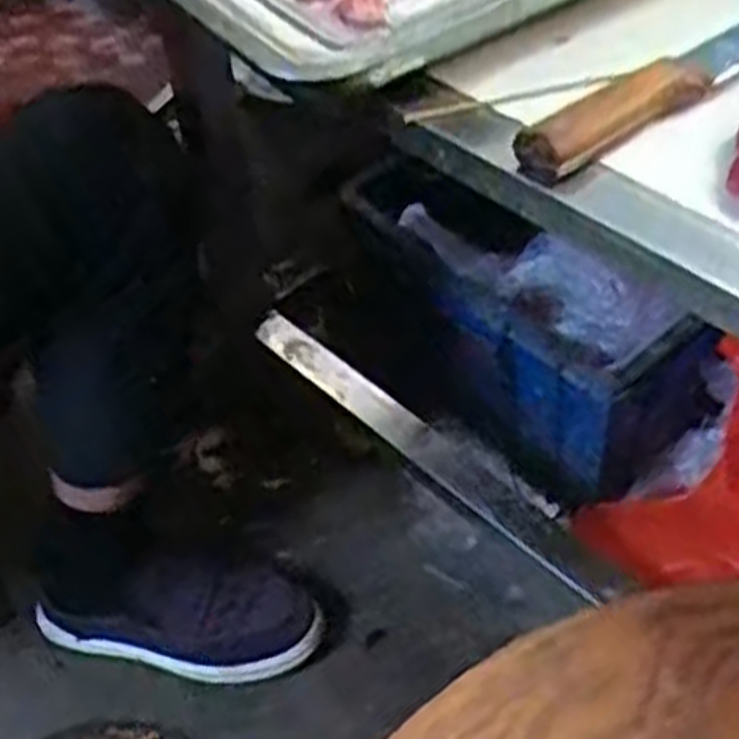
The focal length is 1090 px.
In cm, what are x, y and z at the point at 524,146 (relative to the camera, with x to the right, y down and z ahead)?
(8.0, -11.4, 56.9)

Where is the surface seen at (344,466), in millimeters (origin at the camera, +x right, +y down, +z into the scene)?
(-26, 98, 1103)

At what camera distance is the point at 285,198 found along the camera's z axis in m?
0.999

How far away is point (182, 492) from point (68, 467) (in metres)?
0.116

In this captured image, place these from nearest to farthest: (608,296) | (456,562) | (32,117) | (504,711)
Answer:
(504,711), (32,117), (608,296), (456,562)

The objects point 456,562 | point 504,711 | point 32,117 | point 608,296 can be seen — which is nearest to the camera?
point 504,711

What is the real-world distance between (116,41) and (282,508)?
1.541ft

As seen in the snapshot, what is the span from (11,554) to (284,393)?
30.0 centimetres

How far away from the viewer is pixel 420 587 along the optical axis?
972 mm

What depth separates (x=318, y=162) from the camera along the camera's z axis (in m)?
0.994

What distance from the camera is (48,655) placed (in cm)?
99.4

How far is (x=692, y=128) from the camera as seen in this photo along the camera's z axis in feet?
1.888

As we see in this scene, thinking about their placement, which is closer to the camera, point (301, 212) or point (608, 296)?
point (608, 296)

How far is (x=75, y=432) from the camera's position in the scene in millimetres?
996

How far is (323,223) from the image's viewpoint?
3.381ft

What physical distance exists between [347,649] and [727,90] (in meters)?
0.564

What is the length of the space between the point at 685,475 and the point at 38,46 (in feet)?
2.251

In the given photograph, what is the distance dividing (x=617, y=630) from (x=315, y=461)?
0.599 m

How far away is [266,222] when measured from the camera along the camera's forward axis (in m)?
1.002

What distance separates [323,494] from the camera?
1060 millimetres

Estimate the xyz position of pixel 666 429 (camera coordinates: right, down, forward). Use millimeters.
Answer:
(272, 55, 1007)

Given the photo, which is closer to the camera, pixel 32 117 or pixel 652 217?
pixel 652 217

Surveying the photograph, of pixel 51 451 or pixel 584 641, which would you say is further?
pixel 51 451
